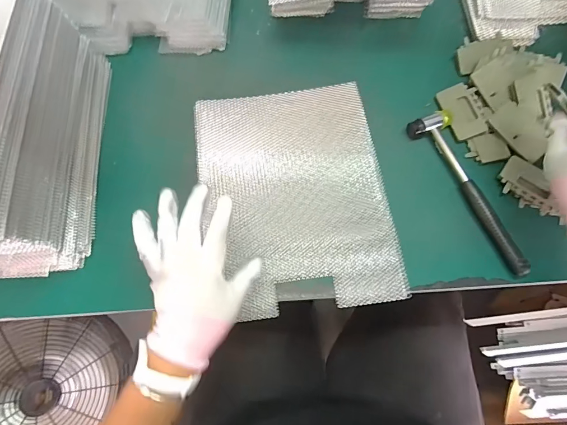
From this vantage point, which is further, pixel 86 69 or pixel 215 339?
pixel 86 69

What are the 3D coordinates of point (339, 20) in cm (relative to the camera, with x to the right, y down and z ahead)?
(9.6, -32.7, 58.0)

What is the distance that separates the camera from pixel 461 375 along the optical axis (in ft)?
1.729

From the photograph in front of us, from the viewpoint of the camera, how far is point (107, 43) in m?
0.556

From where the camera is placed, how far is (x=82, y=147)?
1.560 ft

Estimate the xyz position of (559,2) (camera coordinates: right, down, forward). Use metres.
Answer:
(0.439, -0.333, 0.536)

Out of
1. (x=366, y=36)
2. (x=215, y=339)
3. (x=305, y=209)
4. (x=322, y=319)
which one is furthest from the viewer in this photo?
(x=322, y=319)

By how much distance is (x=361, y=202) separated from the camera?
0.460 meters

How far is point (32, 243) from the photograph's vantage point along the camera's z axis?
0.380 meters

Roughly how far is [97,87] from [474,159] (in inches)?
22.68

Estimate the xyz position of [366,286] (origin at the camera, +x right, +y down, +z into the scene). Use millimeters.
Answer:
(105, 94, 429)

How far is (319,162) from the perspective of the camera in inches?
19.08

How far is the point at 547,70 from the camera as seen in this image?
19.00 inches

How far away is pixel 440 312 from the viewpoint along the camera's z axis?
563 millimetres

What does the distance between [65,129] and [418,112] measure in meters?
0.497

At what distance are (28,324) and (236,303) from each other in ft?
2.456

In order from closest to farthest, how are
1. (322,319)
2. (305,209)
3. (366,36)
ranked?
1. (305,209)
2. (366,36)
3. (322,319)

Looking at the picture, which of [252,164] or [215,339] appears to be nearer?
[215,339]

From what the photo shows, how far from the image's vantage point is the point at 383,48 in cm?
55.9

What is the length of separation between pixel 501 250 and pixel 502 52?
297 millimetres

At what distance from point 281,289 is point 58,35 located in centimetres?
44.7

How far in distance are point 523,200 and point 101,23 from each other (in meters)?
0.686
